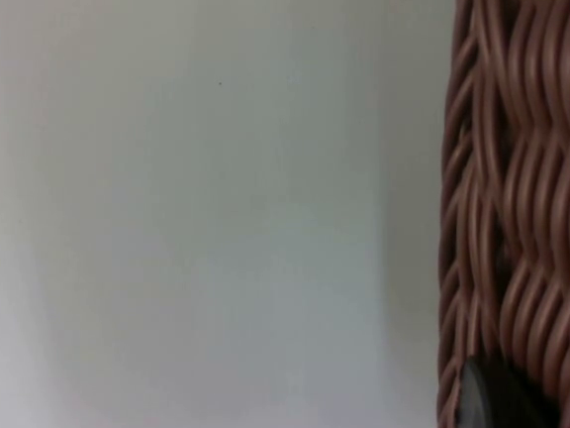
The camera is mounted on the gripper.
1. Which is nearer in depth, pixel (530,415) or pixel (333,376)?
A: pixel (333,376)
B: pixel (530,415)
B: pixel (530,415)
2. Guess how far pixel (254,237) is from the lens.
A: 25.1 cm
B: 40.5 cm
A: 25.1 cm
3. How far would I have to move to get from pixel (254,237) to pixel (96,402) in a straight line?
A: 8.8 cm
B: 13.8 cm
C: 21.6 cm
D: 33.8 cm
A: 8.8 cm
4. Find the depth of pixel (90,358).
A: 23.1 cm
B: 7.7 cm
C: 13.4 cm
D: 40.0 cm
A: 23.1 cm
